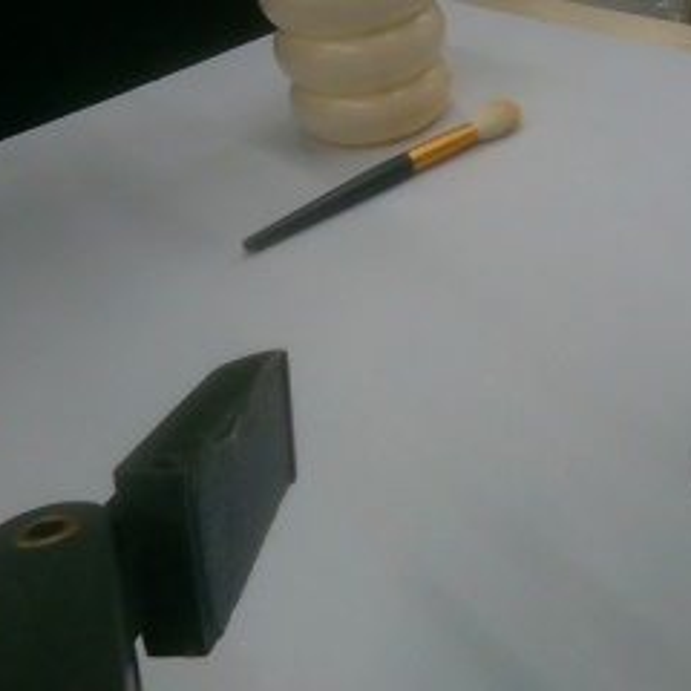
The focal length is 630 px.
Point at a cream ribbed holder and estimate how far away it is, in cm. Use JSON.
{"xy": [355, 47], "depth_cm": 33.9}
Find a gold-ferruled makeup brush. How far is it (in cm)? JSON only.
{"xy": [496, 122], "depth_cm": 36.3}
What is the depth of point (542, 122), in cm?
37.8
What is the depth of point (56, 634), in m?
0.051
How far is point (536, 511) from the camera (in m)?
0.200
